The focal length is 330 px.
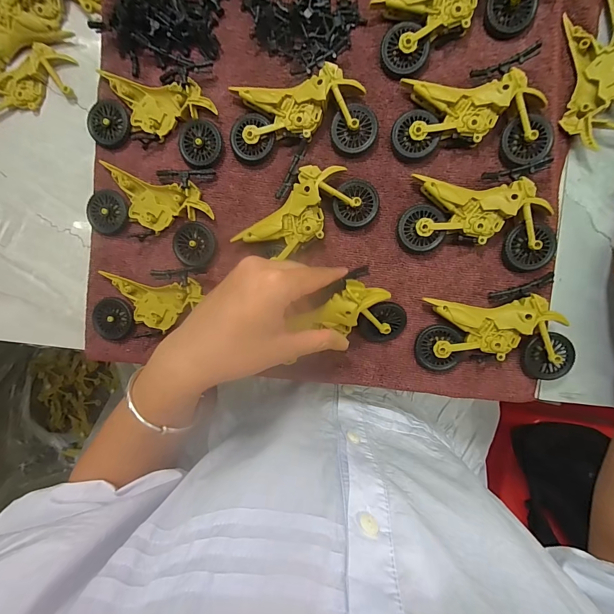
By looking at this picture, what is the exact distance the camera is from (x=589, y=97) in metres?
0.247

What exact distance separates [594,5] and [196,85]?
0.314 metres

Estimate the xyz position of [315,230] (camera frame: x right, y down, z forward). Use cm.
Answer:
(0.7, -6.2, 26.3)

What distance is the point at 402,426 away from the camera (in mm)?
305

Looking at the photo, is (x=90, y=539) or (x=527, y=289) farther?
(x=527, y=289)

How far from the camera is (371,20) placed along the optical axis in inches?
10.21

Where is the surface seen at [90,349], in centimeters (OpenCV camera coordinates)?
(-19.7, 3.8, 29.6)

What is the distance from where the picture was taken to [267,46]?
266 mm

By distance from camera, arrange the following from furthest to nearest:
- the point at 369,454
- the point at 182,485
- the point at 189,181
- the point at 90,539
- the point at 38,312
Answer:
the point at 38,312
the point at 189,181
the point at 369,454
the point at 182,485
the point at 90,539

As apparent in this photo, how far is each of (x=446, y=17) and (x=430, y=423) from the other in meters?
0.356

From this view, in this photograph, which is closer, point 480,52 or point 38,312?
point 480,52

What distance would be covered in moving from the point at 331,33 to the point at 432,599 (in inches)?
14.68

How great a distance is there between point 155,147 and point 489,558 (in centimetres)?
37.3

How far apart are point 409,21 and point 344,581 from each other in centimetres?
37.0

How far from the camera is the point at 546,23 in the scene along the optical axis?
0.821ft

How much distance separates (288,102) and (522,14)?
0.188 meters

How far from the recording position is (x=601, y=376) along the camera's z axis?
27.1cm

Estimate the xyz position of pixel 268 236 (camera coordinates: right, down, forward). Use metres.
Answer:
(-0.031, -0.057, 0.262)

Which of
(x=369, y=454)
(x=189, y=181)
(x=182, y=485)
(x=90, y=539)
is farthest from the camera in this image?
(x=189, y=181)

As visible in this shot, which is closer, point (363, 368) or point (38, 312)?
point (363, 368)

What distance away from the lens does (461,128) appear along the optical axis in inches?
9.81

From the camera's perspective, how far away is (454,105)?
24.8 cm

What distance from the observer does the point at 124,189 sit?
279mm
